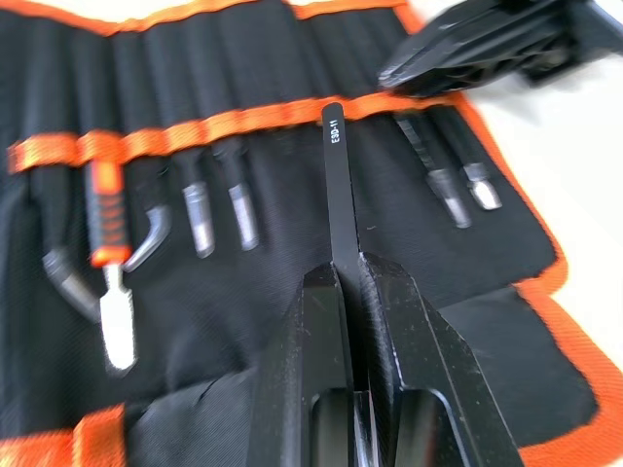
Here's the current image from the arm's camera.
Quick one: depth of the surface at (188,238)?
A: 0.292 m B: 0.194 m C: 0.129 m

C

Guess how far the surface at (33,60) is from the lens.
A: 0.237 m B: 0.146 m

B

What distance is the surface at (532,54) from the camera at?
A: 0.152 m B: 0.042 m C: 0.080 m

A

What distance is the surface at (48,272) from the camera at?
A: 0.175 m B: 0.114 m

B

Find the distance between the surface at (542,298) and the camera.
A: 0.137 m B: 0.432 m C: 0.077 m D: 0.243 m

A

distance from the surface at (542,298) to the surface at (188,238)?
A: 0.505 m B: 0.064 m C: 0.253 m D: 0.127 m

D

